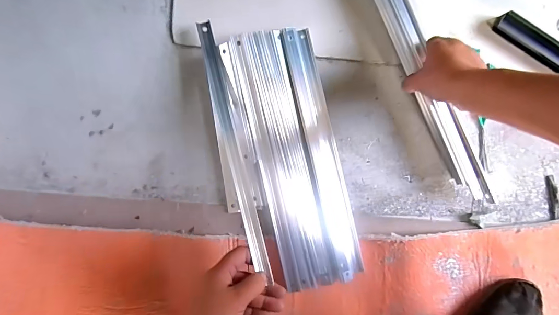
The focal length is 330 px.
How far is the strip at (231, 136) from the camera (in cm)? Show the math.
Edges: (205, 21), (268, 285)
Physical span: about 35.3 cm
Span in pixels = sqrt((268 - 205)^2 + (285 - 21)^2) = 271 px
Depth = focal length * physical span / span in pixels = 330 * 35.3 / 271 = 43.0 cm
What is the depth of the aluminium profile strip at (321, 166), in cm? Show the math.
Edges: (294, 29), (350, 275)
Physical span: about 35.0 cm
Span in pixels = sqrt((350 - 294)^2 + (275 - 29)^2) = 252 px
Depth = focal length * physical span / span in pixels = 330 * 35.0 / 252 = 45.8 cm
